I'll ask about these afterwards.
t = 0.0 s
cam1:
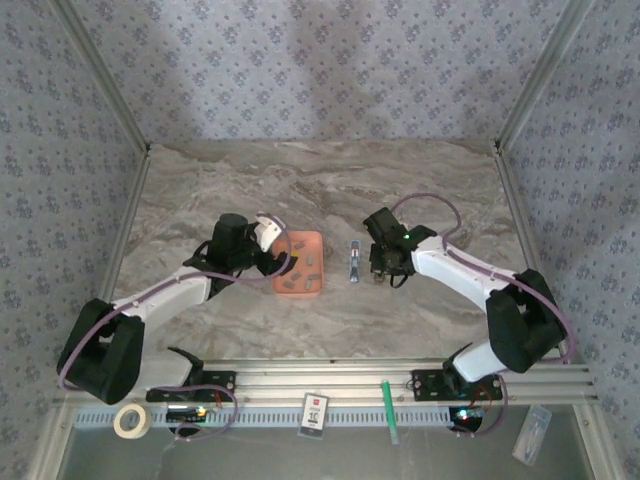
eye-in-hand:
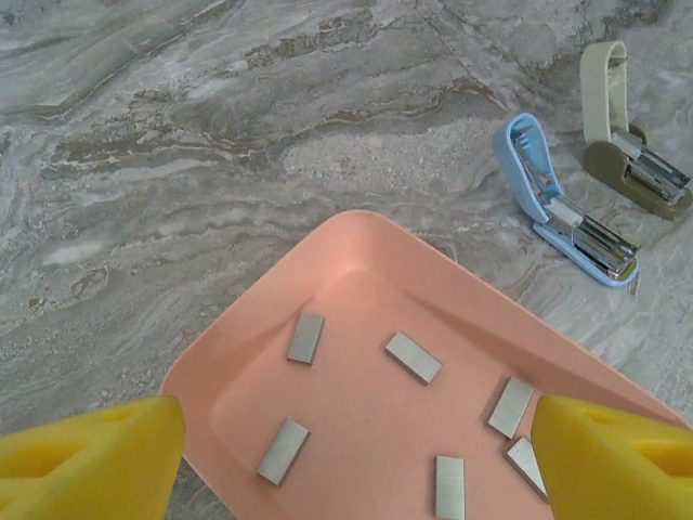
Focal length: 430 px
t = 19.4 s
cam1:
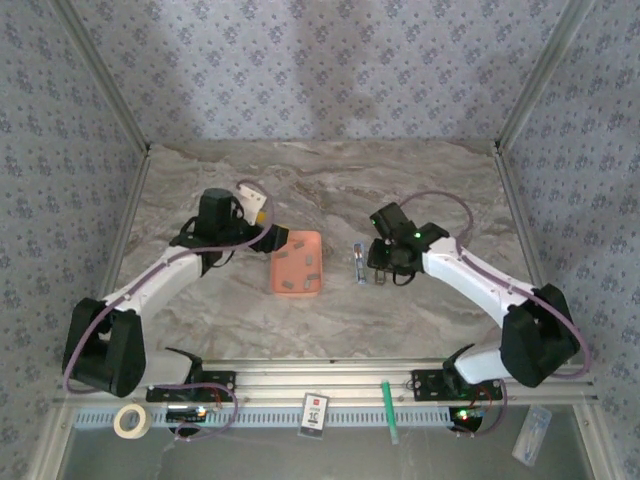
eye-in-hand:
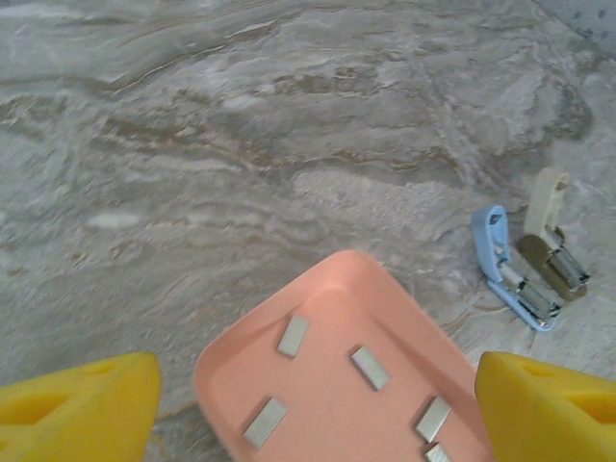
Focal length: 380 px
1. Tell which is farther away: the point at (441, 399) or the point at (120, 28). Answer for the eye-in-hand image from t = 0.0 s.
the point at (120, 28)
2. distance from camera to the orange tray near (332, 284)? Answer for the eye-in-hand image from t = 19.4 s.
~27.1cm
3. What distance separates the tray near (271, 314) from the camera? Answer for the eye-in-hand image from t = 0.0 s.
~20.7cm
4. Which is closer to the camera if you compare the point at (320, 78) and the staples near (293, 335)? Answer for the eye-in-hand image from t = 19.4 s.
the staples near (293, 335)
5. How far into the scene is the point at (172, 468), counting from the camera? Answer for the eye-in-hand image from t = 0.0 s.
~8.8cm
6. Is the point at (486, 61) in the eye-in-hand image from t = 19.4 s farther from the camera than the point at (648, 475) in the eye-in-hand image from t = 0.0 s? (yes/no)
yes
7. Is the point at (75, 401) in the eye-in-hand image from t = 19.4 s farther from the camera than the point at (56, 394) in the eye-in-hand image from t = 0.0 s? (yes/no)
no
